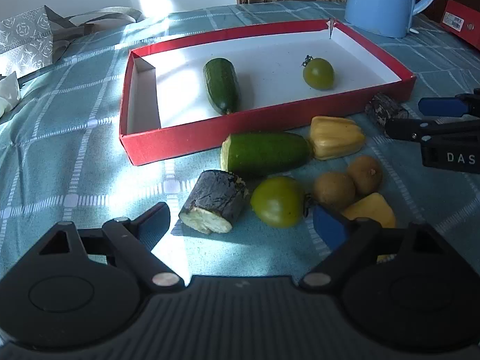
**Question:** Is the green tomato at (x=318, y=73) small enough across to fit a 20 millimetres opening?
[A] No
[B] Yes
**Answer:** [A]

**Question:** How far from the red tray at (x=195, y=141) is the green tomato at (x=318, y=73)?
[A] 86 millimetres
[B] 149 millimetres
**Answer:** [B]

